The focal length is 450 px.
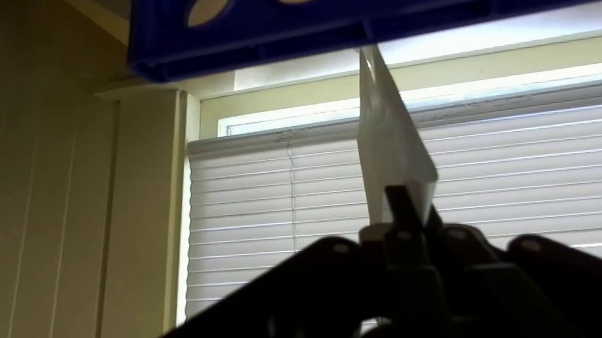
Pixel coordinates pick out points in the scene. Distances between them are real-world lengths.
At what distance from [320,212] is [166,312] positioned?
0.892ft

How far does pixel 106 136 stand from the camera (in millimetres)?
803

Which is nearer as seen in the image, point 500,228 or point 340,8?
point 340,8

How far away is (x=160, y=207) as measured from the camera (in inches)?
28.90

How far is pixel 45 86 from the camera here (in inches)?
34.56

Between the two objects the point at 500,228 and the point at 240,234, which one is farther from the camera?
the point at 240,234

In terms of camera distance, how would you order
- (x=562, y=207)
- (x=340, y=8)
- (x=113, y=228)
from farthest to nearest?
(x=113, y=228) → (x=562, y=207) → (x=340, y=8)

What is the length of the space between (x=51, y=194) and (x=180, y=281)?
0.297m

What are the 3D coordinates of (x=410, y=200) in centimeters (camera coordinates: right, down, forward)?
(3.7, 1.0, 15.0)

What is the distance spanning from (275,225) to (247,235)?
0.153ft

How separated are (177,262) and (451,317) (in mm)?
665

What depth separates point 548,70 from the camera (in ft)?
2.138

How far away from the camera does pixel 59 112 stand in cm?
85.0

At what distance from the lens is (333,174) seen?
67.8 cm

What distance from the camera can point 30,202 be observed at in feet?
2.690

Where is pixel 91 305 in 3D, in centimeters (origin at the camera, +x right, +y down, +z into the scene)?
(-32.4, 21.2, 73.1)

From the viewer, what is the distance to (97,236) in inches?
29.85

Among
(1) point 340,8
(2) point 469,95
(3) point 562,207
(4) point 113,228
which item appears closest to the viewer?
(1) point 340,8

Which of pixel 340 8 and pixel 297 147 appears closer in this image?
pixel 340 8

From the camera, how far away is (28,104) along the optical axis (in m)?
0.880

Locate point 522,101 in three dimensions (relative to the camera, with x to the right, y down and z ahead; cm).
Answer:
(31.2, -9.5, 62.2)

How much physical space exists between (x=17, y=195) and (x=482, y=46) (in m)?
0.819

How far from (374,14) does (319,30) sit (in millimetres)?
17
